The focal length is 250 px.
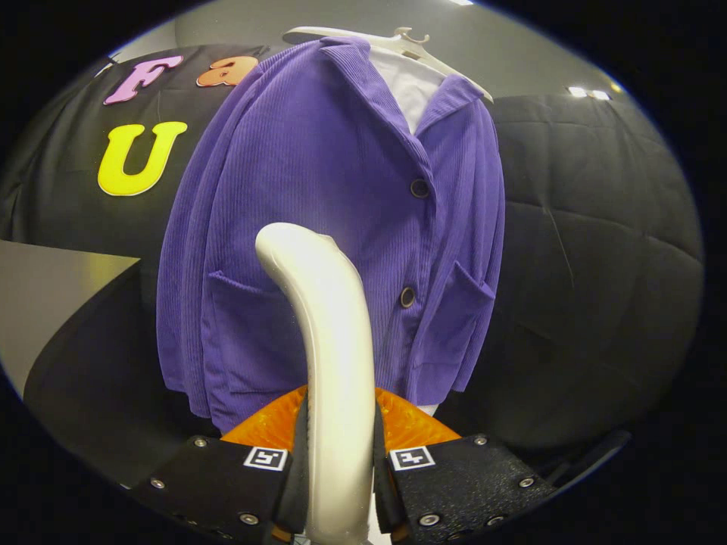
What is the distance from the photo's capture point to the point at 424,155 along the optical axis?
20.5 centimetres

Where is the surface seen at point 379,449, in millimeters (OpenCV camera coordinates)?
(8, 76, 71)

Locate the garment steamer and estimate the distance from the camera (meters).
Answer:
(329, 341), 0.110 meters

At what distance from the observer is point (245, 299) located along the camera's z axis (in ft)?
0.636

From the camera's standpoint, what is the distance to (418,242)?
235 mm

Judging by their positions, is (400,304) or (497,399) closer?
(400,304)

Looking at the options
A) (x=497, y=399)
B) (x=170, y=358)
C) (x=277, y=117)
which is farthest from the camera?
(x=497, y=399)

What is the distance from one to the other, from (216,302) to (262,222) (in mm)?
91

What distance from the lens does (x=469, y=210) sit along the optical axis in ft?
0.877

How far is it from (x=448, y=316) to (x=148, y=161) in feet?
2.942

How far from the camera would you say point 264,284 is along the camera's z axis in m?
0.198

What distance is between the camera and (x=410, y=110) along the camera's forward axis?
0.735 feet

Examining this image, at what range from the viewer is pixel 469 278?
0.779ft

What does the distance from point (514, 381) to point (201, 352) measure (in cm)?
72.9

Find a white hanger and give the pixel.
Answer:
[397,40]

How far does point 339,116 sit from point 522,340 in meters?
0.689

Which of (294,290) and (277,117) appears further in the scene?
(277,117)

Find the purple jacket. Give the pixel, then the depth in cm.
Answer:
(317, 197), 20.4 cm

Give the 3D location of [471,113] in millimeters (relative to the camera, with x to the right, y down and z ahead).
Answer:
(151, -244, 242)

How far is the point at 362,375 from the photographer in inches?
4.21
